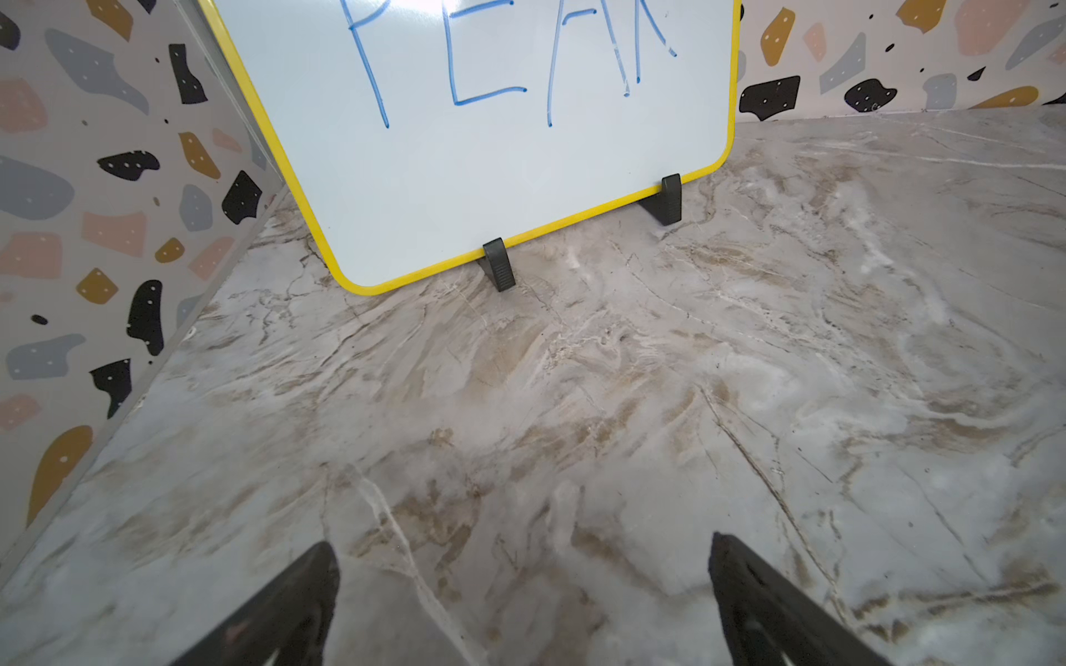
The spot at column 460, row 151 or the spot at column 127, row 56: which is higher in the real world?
the spot at column 127, row 56
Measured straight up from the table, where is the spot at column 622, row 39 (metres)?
around 0.101 m
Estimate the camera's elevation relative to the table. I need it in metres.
around 0.178 m
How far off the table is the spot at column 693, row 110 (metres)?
around 0.058 m
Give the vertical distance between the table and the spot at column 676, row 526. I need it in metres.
around 0.000 m
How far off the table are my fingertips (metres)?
around 0.072 m
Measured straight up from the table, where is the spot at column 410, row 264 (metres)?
around 0.026 m
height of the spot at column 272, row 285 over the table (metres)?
around 0.000 m
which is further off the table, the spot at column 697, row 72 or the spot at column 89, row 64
the spot at column 89, row 64
